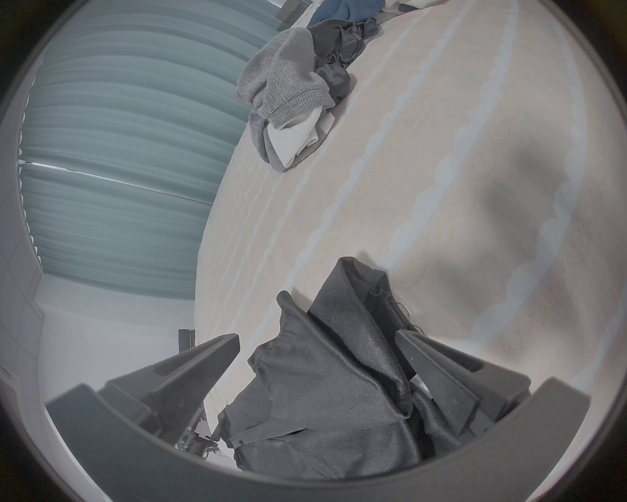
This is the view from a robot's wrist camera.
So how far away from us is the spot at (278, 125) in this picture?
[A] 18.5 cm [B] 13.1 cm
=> A
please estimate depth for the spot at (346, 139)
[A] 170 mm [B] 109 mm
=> A
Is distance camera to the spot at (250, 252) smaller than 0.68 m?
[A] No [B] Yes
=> B
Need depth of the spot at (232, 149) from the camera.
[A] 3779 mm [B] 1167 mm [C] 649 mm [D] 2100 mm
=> B
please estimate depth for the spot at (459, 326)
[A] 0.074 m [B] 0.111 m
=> A
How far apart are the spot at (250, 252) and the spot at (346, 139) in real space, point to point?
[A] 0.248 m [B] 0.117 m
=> A
